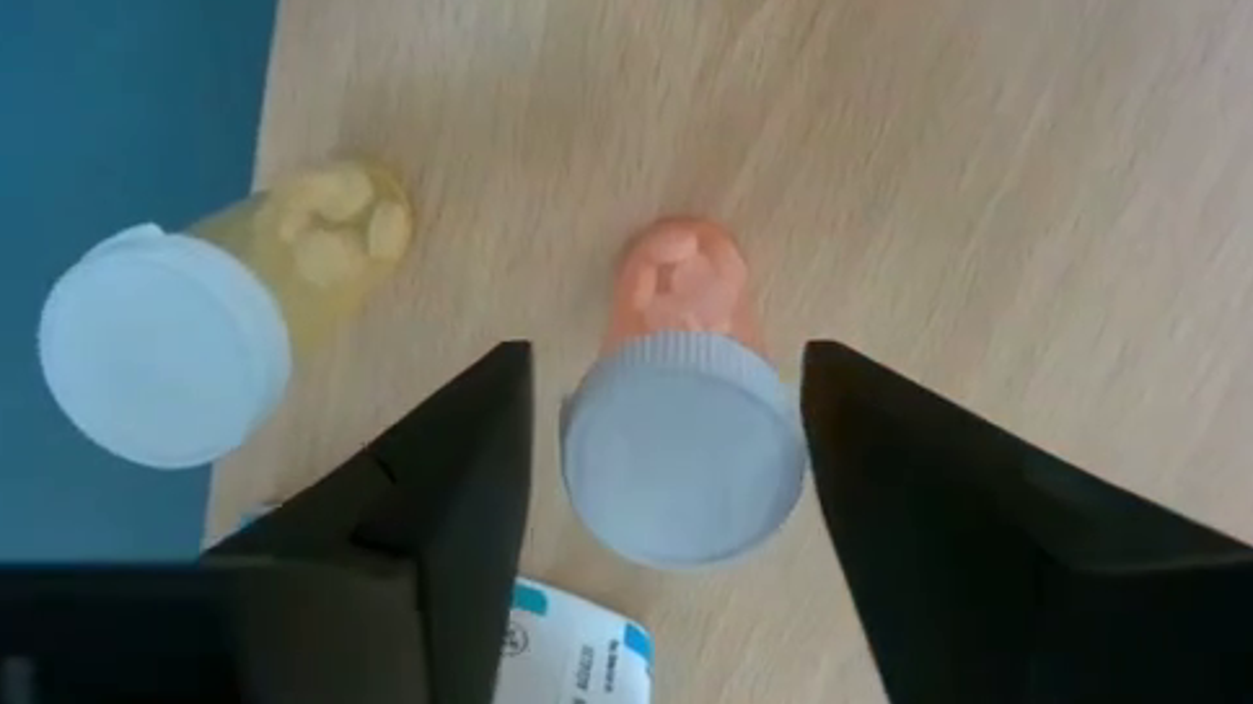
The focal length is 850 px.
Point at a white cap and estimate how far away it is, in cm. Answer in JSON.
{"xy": [161, 324], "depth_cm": 9.2}
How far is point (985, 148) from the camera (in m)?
0.14
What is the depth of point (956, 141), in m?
0.14
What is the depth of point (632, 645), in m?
0.16
